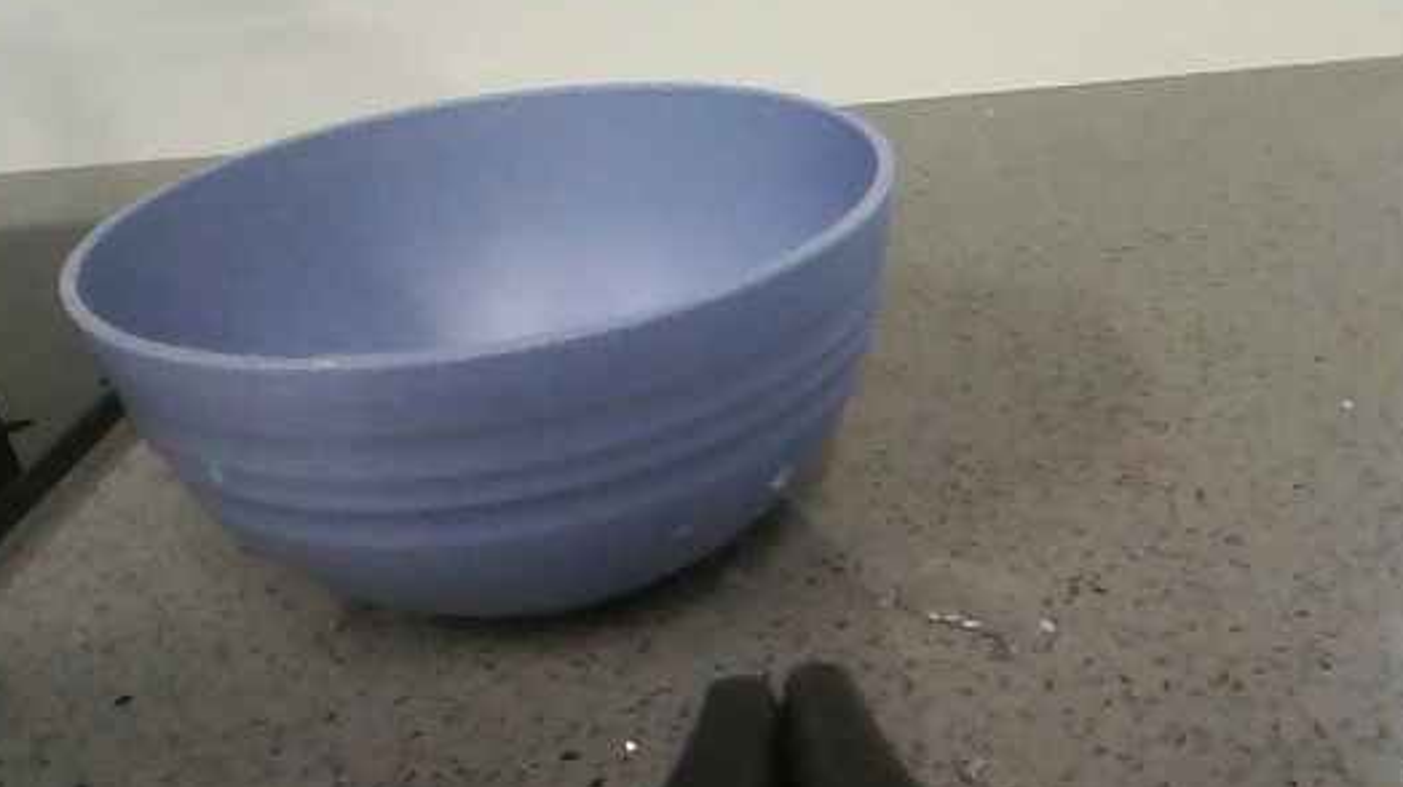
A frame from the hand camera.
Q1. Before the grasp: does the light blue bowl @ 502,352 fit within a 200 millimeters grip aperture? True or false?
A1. true

